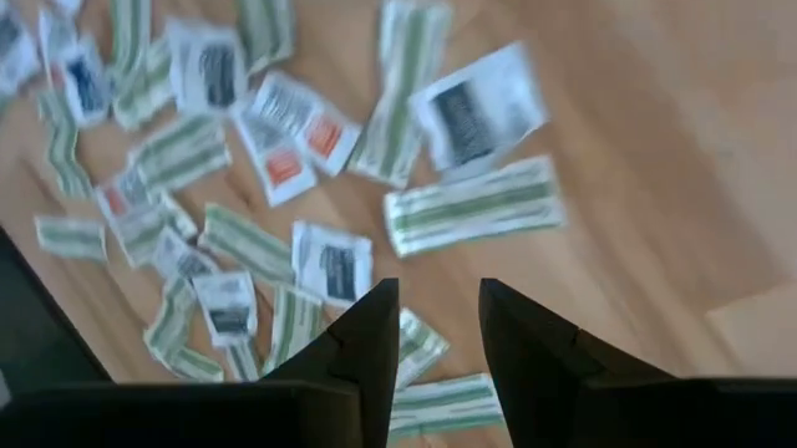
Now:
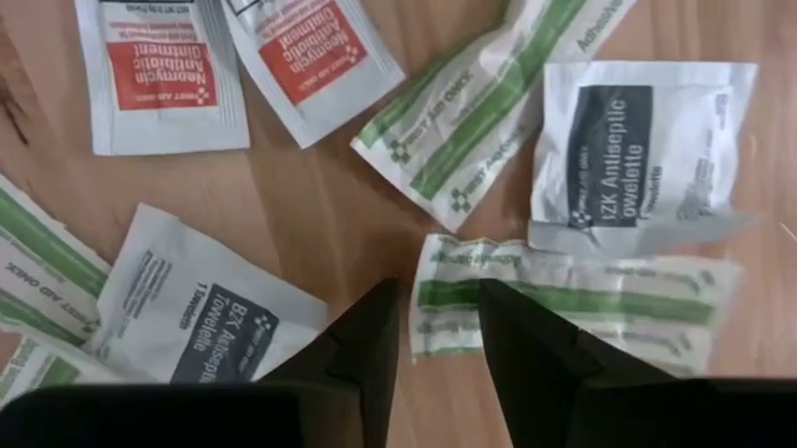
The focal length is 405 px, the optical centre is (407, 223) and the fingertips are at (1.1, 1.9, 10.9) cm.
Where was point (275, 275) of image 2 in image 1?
[347, 233]
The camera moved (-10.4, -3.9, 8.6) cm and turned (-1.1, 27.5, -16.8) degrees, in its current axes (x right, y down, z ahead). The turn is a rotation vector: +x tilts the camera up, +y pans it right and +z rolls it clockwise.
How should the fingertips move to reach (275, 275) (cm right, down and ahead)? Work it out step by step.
Match in image 1: (347, 233)
Lens distortion: small
With the camera's turn undone = (347, 233) rotated by (1.1, -27.5, 16.8) degrees = (118, 172)
Shift in x = 118 − 275 = -157 px
Pixels from centre = 118 − 407 = -289 px
Depth = (focal length × move right − pixels from centre × move ahead) ÷ shift = (405 × (-10.4) − (-289) × 8.6) ÷ (-157) = (-4212 − (-2485.4)) ÷ (-157) = -1726.6 ÷ (-157) = 11.0 cm
Right of the camera = (x − centre x) × depth ÷ focal length = (275 − 407) × 11.0 ÷ 405 = -3.6 cm
Down from the camera = (y − centre y) × depth ÷ focal length = (275 − 223) × 11.0 ÷ 405 = 1.4 cm
From the fingertips = (right, down, depth) − fingertips = (-3.6, 1.4, 11.0) − (1.1, 1.9, 10.9) = (-4.7, -0.5, 0.1) cm
If I closed now, would that point be between the fingertips? maybe
